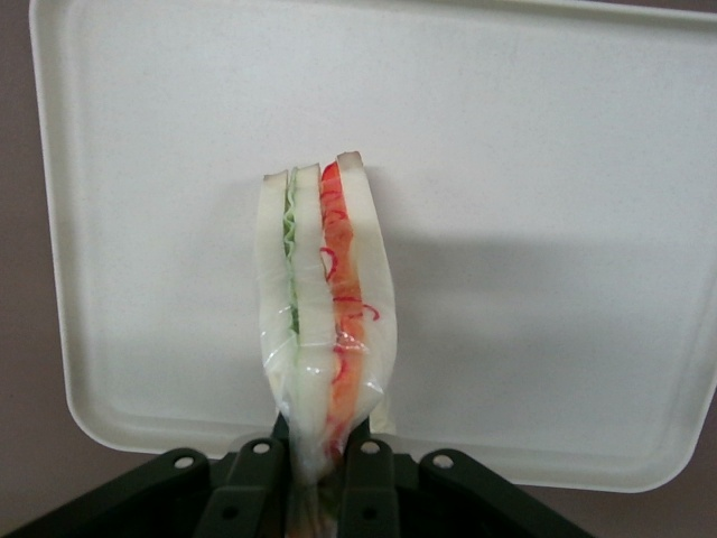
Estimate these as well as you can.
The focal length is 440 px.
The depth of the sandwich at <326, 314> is 5.3 inches.
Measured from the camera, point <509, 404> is 10.5 inches away.
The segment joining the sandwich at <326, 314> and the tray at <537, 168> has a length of 6.1 inches.
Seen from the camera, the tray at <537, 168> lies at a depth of 9.0 inches.
